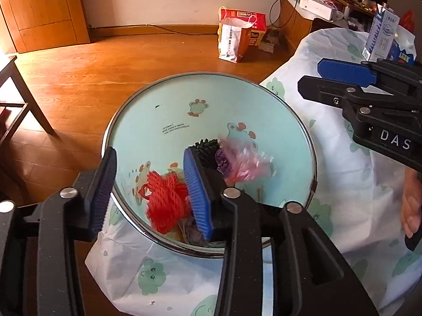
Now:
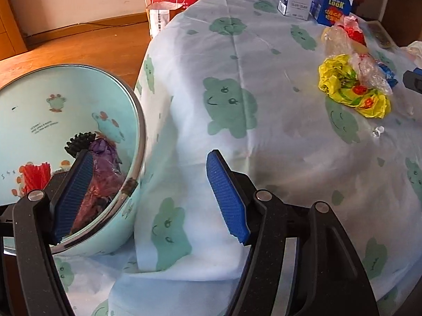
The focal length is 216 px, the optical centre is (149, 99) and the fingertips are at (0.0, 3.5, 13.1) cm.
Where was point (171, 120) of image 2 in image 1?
[315, 138]
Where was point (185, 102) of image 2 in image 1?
[331, 127]
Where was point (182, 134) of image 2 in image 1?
[329, 150]
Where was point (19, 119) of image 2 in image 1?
[157, 118]
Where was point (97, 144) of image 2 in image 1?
[223, 151]
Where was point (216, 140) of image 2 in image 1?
[355, 156]
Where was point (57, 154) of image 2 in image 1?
[173, 157]
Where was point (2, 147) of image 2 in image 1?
[136, 144]
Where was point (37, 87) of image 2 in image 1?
[184, 90]
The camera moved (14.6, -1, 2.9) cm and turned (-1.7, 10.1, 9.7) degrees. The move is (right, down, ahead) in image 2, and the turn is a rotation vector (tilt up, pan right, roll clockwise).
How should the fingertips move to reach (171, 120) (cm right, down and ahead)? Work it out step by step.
Same point in image 1: (315, 138)
Lens distortion: too large to triangulate
Depth by eye ≈ 20.4 cm
Right of the camera = (x − centre x) × depth ÷ focal length = (171 − 149) × 20.4 ÷ 216 = 2.1 cm
Down from the camera = (y − centre y) × depth ÷ focal length = (120 − 99) × 20.4 ÷ 216 = 2.0 cm
From the fingertips = (right, down, depth) − fingertips = (2.1, 2.0, 20.4) − (0.0, 3.5, 13.1) = (2.1, -1.5, 7.3) cm
Between the fingers? no
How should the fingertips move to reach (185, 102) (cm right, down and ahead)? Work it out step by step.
Same point in image 1: (331, 127)
Lens distortion: too large to triangulate
Depth by eye ≈ 18.8 cm
Right of the camera = (x − centre x) × depth ÷ focal length = (185 − 149) × 18.8 ÷ 216 = 3.1 cm
Down from the camera = (y − centre y) × depth ÷ focal length = (102 − 99) × 18.8 ÷ 216 = 0.3 cm
From the fingertips = (right, down, depth) − fingertips = (3.1, 0.3, 18.8) − (0.0, 3.5, 13.1) = (3.1, -3.2, 5.7) cm
Between the fingers? no
